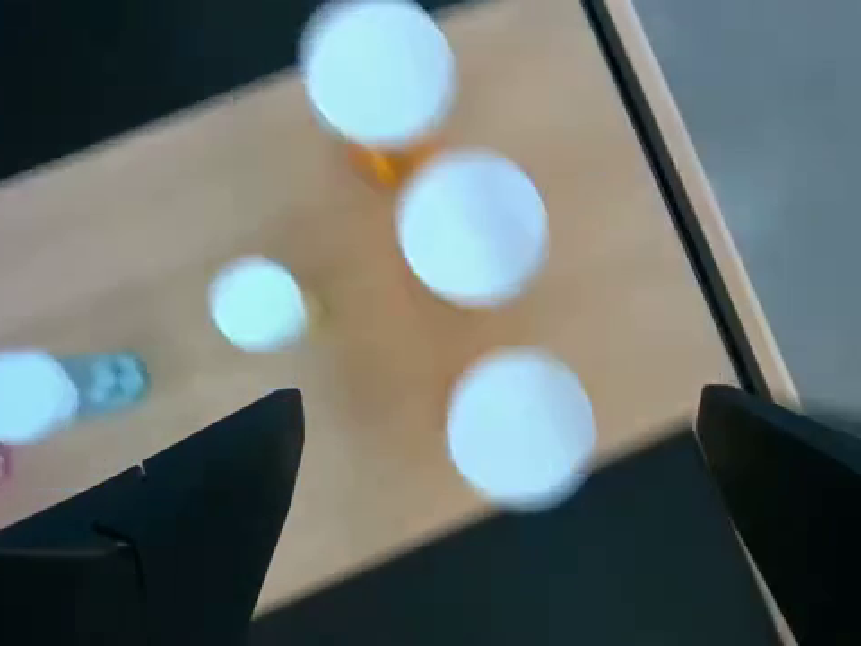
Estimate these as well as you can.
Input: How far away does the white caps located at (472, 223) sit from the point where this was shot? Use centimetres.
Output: 17.7cm.
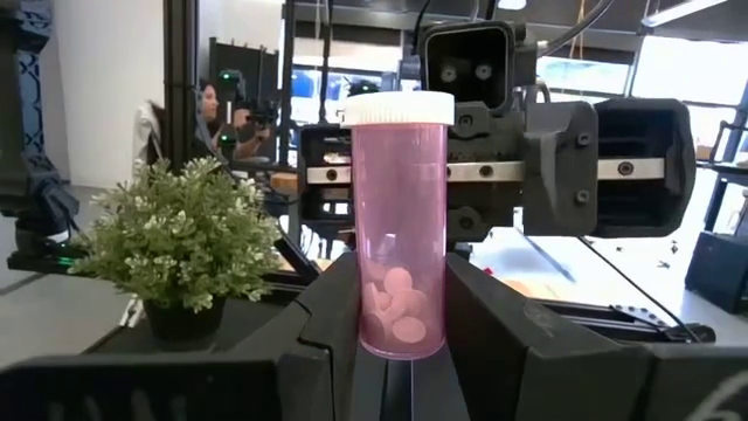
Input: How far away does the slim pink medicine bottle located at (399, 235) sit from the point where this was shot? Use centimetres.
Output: 8.8cm.
